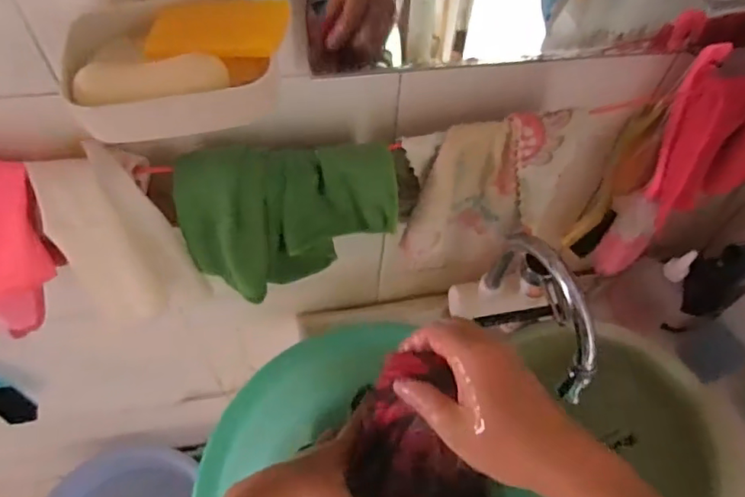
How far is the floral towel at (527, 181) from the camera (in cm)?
50.6
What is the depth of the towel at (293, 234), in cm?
46.2
